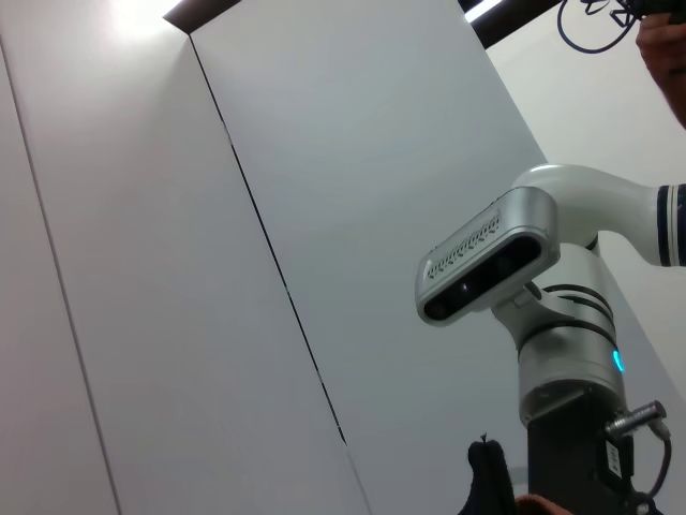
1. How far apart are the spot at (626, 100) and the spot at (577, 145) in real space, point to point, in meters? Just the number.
0.263
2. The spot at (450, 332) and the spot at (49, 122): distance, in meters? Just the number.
0.560
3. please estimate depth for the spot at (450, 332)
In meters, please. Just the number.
0.901
